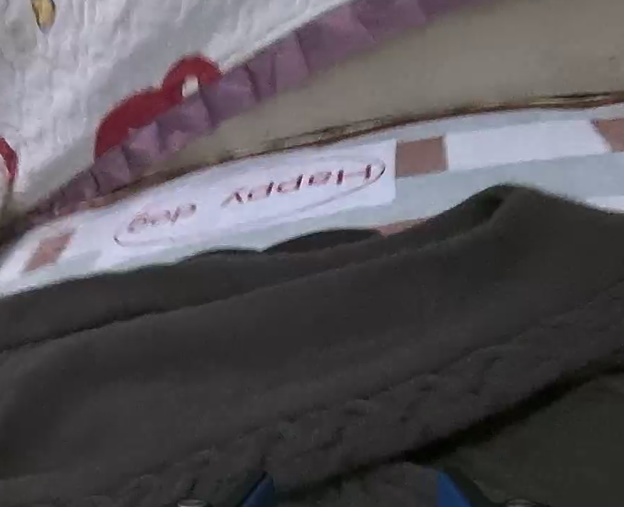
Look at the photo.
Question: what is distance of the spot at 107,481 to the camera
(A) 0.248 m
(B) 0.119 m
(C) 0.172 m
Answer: A

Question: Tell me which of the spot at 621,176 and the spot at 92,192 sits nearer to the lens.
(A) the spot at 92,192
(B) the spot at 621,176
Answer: B

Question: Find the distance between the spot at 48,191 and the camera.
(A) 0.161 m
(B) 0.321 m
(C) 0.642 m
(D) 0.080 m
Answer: C

